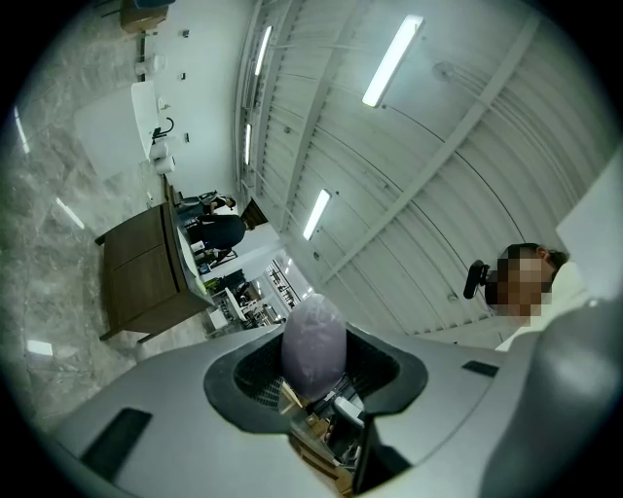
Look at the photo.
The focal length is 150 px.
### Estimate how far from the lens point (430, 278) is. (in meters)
That's 1.592 meters.

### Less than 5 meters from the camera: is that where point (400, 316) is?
yes

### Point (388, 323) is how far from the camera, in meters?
Maybe 2.454 meters.

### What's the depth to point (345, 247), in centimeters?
Estimated at 264.5 centimeters.

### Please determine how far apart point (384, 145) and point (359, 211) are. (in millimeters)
I get 956 millimeters.

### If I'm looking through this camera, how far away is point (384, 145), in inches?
55.4 inches from the camera.

